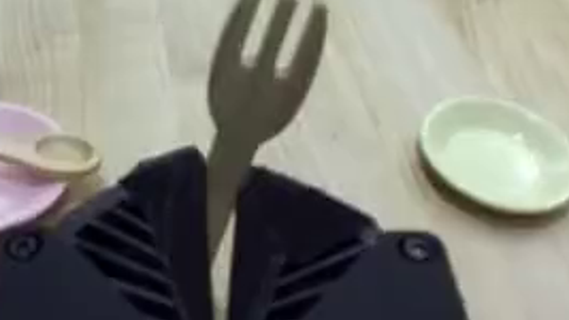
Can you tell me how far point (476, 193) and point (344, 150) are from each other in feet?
0.22

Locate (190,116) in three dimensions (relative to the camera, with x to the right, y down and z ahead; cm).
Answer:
(-4.8, -2.2, 39.6)

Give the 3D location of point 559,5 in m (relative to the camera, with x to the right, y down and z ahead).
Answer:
(0.184, -0.105, 0.546)

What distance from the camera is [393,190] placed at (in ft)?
1.25

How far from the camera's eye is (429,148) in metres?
0.40

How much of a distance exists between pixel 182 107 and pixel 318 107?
7.3 centimetres

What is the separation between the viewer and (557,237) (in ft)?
1.23

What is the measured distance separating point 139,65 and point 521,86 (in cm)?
21.9

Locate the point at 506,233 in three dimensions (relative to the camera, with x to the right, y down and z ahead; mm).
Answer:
(101, 34, 370)

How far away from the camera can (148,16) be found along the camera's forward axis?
457mm

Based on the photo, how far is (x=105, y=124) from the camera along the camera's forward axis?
0.38 metres

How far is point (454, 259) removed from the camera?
13.88 inches

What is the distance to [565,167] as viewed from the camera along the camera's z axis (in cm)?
40.0

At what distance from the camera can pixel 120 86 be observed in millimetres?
404

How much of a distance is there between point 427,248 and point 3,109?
265 mm

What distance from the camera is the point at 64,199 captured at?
335 mm
